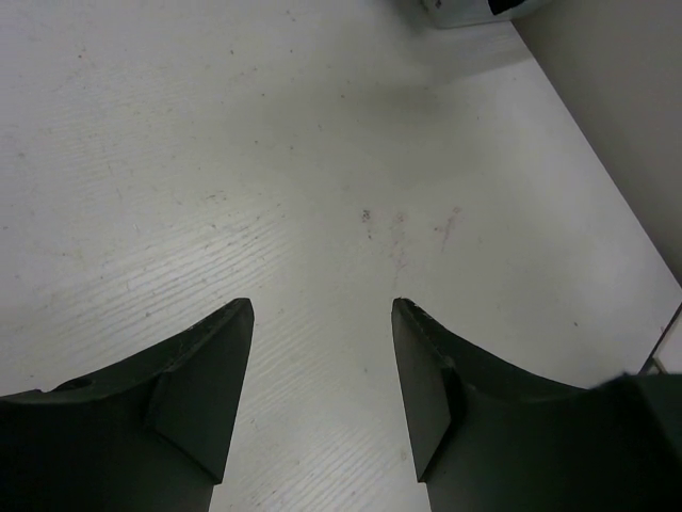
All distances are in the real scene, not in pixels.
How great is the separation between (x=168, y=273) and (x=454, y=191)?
0.846 ft

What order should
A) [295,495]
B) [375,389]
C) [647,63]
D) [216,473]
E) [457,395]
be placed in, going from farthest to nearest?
1. [647,63]
2. [375,389]
3. [295,495]
4. [216,473]
5. [457,395]

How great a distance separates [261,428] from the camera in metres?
0.238

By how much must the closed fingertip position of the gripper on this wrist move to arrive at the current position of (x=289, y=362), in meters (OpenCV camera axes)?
(-0.022, 0.045, 0.108)

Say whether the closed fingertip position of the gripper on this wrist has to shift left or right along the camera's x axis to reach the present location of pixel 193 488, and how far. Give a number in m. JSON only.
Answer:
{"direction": "left", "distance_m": 0.026}

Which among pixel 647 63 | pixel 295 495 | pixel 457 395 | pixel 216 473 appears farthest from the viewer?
pixel 647 63

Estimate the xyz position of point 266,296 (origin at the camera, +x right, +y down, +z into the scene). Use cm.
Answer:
(-4.2, 2.2, 26.4)

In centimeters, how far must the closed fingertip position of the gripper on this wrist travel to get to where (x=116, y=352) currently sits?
13.1

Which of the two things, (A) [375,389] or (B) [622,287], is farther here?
(B) [622,287]

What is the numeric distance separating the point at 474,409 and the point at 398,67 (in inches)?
15.56

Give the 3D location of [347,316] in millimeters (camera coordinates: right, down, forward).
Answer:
(10, 37, 287)

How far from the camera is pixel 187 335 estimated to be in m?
0.106

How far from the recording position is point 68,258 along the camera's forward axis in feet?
0.719

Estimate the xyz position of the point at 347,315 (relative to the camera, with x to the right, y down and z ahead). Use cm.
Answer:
(1.0, 3.7, 28.7)

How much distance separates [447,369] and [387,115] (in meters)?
0.325

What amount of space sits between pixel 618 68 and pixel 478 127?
0.250 metres

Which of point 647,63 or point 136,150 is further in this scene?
point 647,63

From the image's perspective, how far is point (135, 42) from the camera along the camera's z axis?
0.910ft

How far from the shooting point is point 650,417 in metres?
0.033

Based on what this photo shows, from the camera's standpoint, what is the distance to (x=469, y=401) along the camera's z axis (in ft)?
0.215

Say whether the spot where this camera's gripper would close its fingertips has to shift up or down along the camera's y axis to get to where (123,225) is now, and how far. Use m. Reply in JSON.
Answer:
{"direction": "up", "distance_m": 0.037}

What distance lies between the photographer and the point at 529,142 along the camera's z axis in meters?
0.462

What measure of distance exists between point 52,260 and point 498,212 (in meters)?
0.359

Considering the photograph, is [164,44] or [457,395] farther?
[164,44]

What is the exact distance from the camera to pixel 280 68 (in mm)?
329

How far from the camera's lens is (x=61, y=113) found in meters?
0.241

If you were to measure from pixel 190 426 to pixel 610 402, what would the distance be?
0.080m
